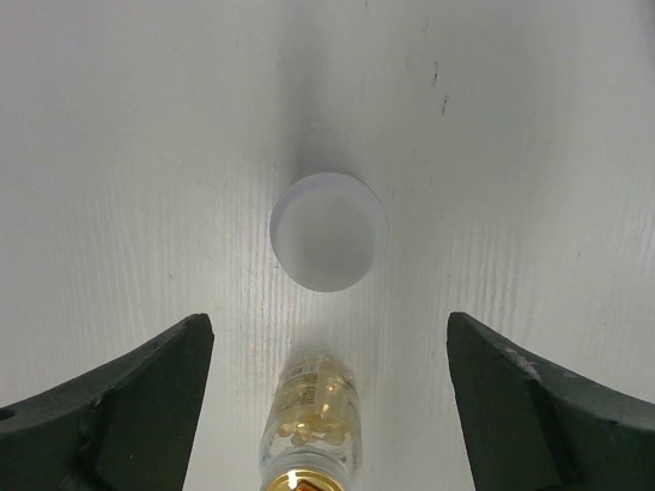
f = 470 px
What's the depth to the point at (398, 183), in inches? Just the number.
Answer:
10.0
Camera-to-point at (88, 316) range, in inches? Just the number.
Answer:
11.0
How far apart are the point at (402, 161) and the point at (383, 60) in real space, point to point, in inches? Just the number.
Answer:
2.0
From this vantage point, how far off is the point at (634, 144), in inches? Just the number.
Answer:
9.6
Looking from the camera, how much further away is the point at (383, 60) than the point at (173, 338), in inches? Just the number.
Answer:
5.0
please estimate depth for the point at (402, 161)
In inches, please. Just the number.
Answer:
9.9
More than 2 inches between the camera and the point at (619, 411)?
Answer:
yes
